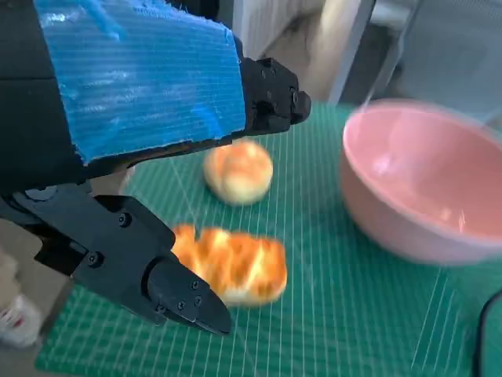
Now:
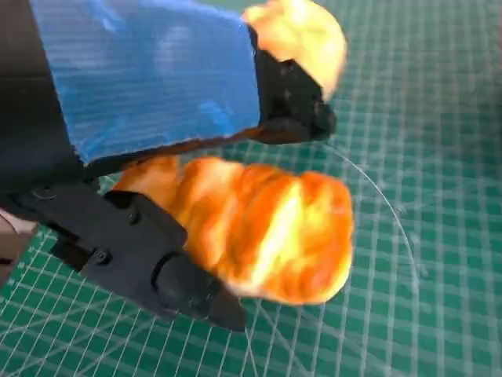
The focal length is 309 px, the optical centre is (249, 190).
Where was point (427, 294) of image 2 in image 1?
[317, 292]
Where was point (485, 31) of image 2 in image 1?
[335, 167]
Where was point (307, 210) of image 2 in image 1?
[267, 254]
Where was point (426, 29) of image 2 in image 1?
[309, 162]
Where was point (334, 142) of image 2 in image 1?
[269, 220]
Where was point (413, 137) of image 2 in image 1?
[307, 218]
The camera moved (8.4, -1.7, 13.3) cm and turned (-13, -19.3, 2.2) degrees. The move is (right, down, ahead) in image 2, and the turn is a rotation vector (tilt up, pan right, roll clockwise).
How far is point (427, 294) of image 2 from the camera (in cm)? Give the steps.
Match in image 1: (317, 292)
Lens distortion: small
Without the rotation = (317, 292) rotated by (13, 19.3, -2.2) degrees = (436, 222)
Disparity in y = 222 - 294 = -72 px
Pixels from centre = 222 - 190 = 32 px
Depth = (focal length * move down - pixels from centre * move ahead) / disparity = (309 * (-1.7) - 32 * 13.3) / (-72) = (-525.3 - 425.6) / (-72) = -950.9 / (-72) = 13.2 cm
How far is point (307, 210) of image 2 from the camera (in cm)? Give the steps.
Match in image 1: (267, 254)
Lens distortion: small
Without the rotation = (267, 254) rotated by (13, 19.3, -2.2) degrees = (378, 182)
Disparity in x = 378 - 307 = 71 px
Pixels from centre = 378 - 249 = 129 px
Depth = (focal length * move right - pixels from centre * move ahead) / disparity = (309 * 8.4 - 129 * 13.3) / 71 = (2595.6 - 1715.7) / 71 = 879.9 / 71 = 12.4 cm
